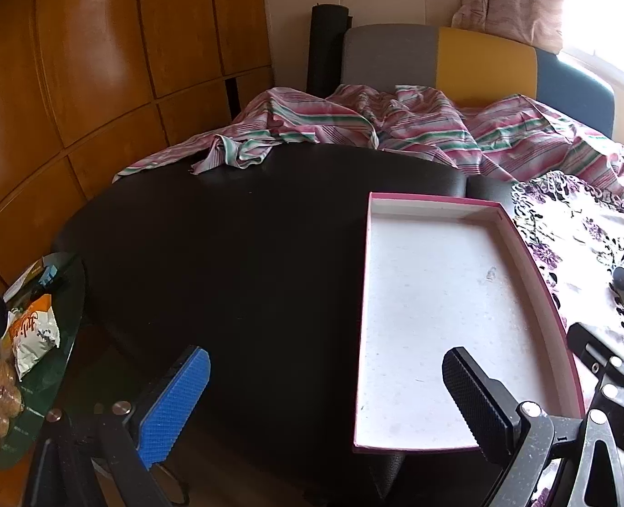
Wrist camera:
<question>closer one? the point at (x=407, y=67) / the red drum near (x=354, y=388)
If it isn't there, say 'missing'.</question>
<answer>missing</answer>
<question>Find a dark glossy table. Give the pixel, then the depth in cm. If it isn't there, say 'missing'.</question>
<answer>(x=236, y=243), 36 centimeters</answer>
